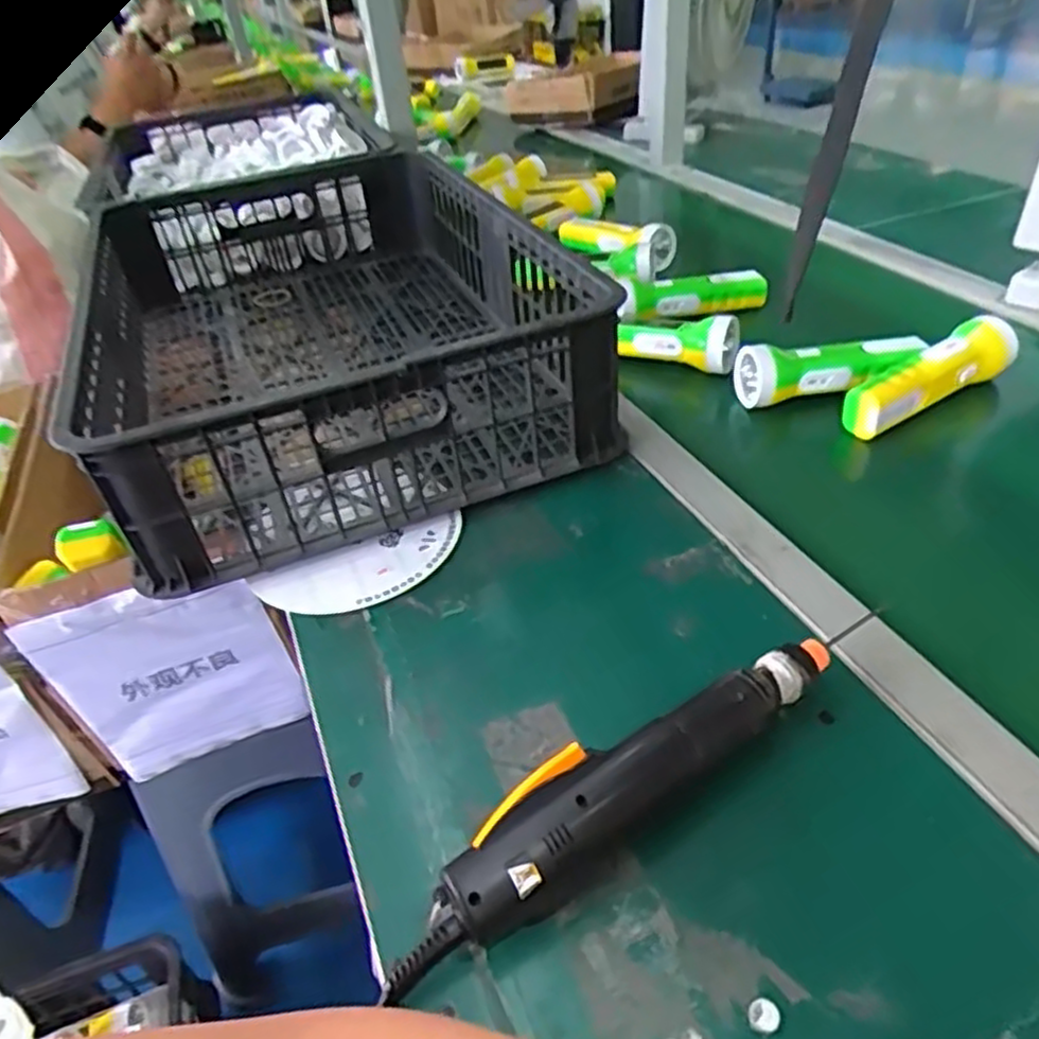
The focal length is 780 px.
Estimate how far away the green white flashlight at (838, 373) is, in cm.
70.1
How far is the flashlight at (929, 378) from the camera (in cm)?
67.8
